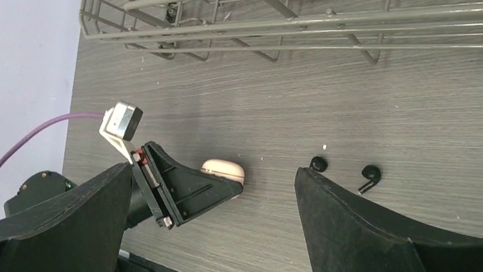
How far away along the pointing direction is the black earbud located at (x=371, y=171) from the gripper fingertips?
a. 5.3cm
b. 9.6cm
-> b. 9.6cm
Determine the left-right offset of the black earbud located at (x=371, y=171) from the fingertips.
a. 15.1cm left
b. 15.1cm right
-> b. 15.1cm right
